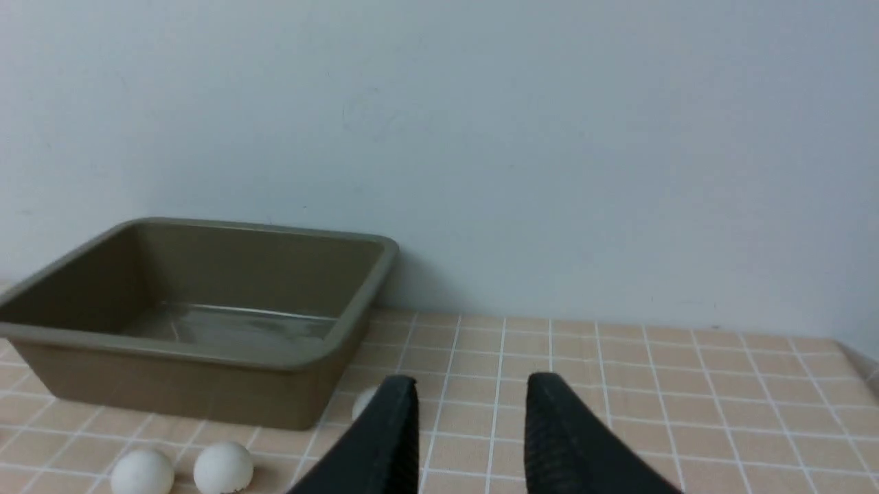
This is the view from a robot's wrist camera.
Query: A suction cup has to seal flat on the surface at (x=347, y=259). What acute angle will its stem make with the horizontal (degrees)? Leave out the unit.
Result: 10
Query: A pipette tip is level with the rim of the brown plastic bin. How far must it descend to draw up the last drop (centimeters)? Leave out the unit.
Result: 9.0
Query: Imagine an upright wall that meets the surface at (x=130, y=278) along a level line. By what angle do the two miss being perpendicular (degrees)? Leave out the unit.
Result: 77
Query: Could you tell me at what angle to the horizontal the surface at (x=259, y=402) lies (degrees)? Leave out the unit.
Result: 77
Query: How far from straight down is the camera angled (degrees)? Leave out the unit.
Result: 64
